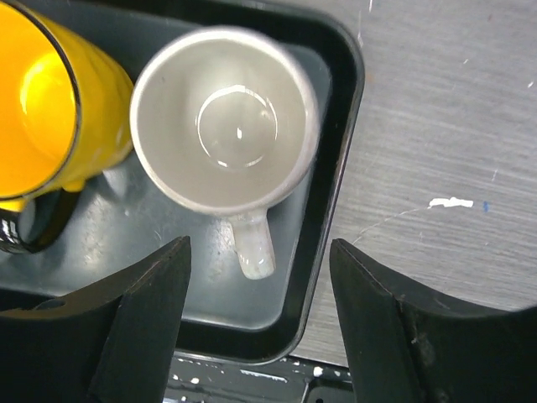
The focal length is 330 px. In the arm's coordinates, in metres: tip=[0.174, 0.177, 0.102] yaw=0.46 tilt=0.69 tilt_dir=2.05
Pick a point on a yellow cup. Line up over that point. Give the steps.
Yellow cup: at (59, 80)
Going straight down, the gripper lands at: (260, 236)
Error right in the picture ~ -0.130 m
Error up in the picture ~ 0.085 m
Picture right, in the arm's axes = (cos(yaw), sin(yaw)) = (cos(0.46), sin(0.46)) = (0.896, 0.444)
Picture up, in the arm's axes = (-sin(yaw), cos(yaw)) = (-0.444, 0.896)
Move = error right * picture right + error up * picture up = -0.130 * (0.896, 0.444) + 0.085 * (-0.444, 0.896) = (-0.154, 0.018) m
New position = tip + move = (0.174, 0.177) + (-0.154, 0.018) = (0.020, 0.195) m
Length of the move = sqrt((-0.154)**2 + 0.018**2) = 0.155 m
Lined up before the move (within 0.02 m)? 0.155 >= 0.02, so no
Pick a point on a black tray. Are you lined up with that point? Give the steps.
Black tray: at (237, 318)
Going straight down, the gripper lands at: (260, 236)
Error right in the picture ~ -0.020 m
Error up in the picture ~ -0.090 m
Picture right, in the arm's axes = (cos(yaw), sin(yaw)) = (cos(0.46), sin(0.46)) = (0.896, 0.444)
Picture up, in the arm's axes = (-sin(yaw), cos(yaw)) = (-0.444, 0.896)
Move = error right * picture right + error up * picture up = -0.020 * (0.896, 0.444) + (-0.090) * (-0.444, 0.896) = (0.022, -0.090) m
New position = tip + move = (0.174, 0.177) + (0.022, -0.090) = (0.196, 0.087) m
Length of the move = sqrt(0.022**2 + (-0.090)**2) = 0.093 m
Lined up (within 0.02 m)? 0.093 >= 0.02, so no
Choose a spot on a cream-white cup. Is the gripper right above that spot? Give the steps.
Cream-white cup: at (224, 115)
Going straight down, the gripper lands at: (260, 236)
Error right in the picture ~ -0.025 m
Error up in the picture ~ 0.063 m
Picture right, in the arm's axes = (cos(yaw), sin(yaw)) = (cos(0.46), sin(0.46)) = (0.896, 0.444)
Picture up, in the arm's axes = (-sin(yaw), cos(yaw)) = (-0.444, 0.896)
Move = error right * picture right + error up * picture up = -0.025 * (0.896, 0.444) + 0.063 * (-0.444, 0.896) = (-0.050, 0.045) m
New position = tip + move = (0.174, 0.177) + (-0.050, 0.045) = (0.124, 0.222) m
Length of the move = sqrt((-0.050)**2 + 0.045**2) = 0.067 m
Lined up (within 0.02 m)? 0.067 >= 0.02, so no
